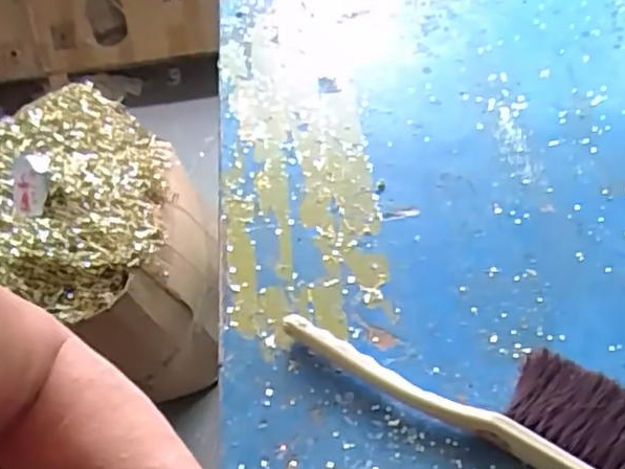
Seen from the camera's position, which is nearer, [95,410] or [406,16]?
[95,410]

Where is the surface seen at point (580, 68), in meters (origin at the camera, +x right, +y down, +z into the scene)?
(0.332, -0.204, 0.836)

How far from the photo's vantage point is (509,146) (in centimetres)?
77.5

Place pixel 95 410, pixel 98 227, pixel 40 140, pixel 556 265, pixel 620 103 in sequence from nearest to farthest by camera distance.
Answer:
pixel 95 410 → pixel 556 265 → pixel 620 103 → pixel 98 227 → pixel 40 140

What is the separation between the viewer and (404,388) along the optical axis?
582 millimetres

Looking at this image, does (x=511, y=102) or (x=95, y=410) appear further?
(x=511, y=102)

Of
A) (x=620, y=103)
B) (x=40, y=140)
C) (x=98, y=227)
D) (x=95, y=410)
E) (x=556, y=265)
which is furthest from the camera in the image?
(x=40, y=140)

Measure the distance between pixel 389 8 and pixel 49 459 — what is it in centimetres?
77.9

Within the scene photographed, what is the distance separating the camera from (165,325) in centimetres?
123.5

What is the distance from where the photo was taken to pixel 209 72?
2194mm

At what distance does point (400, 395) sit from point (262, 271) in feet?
0.715

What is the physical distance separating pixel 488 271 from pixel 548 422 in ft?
0.596

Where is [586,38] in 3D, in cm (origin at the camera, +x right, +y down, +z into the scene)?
(35.4, -25.1, 87.1)

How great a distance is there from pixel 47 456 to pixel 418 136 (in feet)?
1.882

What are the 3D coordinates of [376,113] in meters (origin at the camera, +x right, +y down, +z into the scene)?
(0.079, -0.146, 0.829)

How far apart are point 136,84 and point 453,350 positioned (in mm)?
1959

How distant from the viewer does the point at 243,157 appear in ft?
2.744

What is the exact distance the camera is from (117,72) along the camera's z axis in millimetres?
2345

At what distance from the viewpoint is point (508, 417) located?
1.767 feet

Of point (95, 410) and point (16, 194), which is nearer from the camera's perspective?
point (95, 410)

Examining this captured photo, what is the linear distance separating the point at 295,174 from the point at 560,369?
385 millimetres

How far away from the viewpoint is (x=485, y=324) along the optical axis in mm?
638

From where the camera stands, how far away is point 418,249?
70.5 cm
